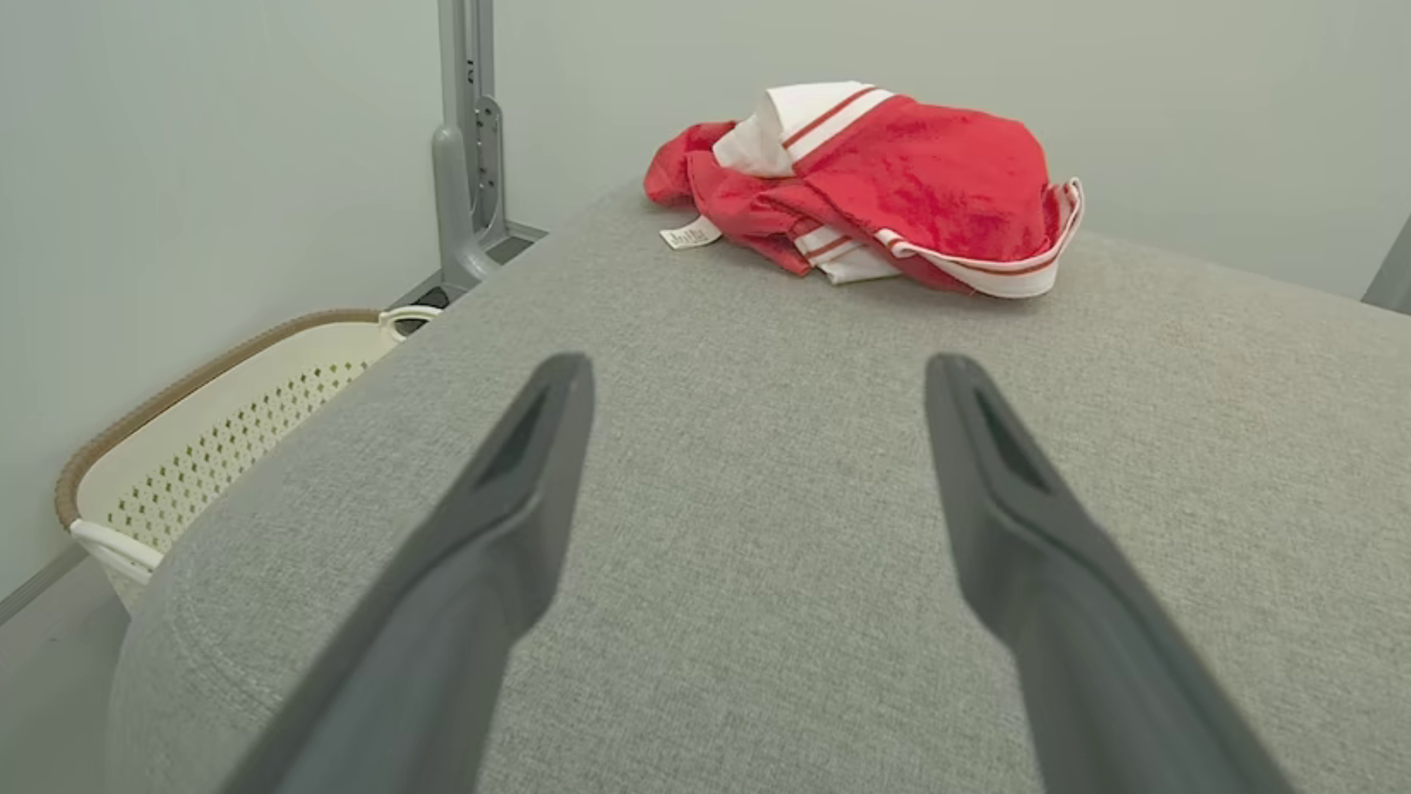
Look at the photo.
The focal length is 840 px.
The garment measures 10.1 centimeters across.
The distance between the lens and the small white sewn-in label is 48.6 centimeters.
Seen from the camera, the garment lies at a depth of 43.6 centimeters.
The true length of the garment, not its pixel size, is 23.5 centimeters.
